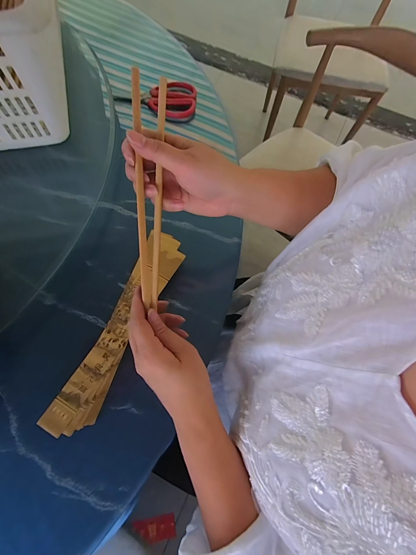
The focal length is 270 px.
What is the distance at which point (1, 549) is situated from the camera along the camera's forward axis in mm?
262

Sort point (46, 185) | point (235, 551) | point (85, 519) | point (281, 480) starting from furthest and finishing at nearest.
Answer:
1. point (46, 185)
2. point (85, 519)
3. point (235, 551)
4. point (281, 480)

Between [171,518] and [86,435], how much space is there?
880 millimetres

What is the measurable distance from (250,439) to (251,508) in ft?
0.21

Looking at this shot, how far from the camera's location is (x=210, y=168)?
260 mm

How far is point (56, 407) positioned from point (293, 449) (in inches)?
10.04

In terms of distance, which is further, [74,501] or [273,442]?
[74,501]

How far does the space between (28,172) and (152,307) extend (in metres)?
0.35

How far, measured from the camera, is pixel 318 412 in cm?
20.7

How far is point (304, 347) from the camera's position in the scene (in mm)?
229

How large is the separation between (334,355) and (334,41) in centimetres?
93.5

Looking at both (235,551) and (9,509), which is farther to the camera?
(9,509)

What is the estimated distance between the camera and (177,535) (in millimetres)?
879

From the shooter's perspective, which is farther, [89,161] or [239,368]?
[89,161]

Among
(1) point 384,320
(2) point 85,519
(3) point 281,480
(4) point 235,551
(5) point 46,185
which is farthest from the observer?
(5) point 46,185

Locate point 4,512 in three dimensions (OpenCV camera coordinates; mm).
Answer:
(-218, 252, 278)

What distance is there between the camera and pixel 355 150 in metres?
0.37

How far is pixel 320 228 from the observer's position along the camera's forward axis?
0.29 meters

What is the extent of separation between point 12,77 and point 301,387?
460mm

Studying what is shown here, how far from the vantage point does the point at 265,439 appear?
232mm

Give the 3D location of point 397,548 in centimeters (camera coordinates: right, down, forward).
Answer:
(10.0, 14.3, 13.9)

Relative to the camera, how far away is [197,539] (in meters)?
0.27

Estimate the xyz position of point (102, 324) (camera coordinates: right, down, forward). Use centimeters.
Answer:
(-14.0, 6.3, 35.8)
